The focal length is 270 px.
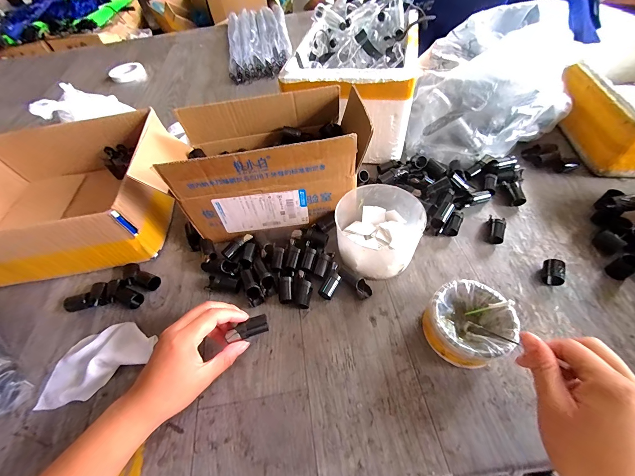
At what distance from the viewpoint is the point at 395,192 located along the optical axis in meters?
0.39

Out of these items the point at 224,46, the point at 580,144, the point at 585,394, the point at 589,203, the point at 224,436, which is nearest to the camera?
the point at 585,394

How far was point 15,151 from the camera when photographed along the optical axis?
50.3 cm

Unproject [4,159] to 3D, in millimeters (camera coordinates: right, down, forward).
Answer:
(-580, -145, 502)

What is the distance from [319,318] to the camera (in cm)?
35.7

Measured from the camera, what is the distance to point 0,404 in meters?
0.31

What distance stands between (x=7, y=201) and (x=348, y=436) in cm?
73.6

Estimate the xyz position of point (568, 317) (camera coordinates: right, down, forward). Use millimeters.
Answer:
(302, 96, 327)

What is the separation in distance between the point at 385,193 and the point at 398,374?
23.5 centimetres

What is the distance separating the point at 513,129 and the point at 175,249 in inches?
23.04

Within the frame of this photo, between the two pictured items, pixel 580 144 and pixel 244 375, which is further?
pixel 580 144

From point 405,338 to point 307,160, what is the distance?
249 millimetres

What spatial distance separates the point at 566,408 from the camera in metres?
0.20

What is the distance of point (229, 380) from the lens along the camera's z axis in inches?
12.70

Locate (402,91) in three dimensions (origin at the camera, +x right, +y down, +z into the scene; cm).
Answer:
(12.9, -22.1, 41.0)

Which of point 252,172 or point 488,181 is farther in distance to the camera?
point 488,181

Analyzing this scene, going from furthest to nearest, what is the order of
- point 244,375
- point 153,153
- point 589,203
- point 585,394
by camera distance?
point 589,203, point 153,153, point 244,375, point 585,394

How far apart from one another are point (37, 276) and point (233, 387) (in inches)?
14.28

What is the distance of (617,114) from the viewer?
40.5 centimetres

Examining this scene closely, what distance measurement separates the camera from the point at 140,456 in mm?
284

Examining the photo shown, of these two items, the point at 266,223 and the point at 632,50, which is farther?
the point at 632,50

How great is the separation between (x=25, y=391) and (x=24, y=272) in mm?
175

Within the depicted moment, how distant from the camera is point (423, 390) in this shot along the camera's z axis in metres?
0.30
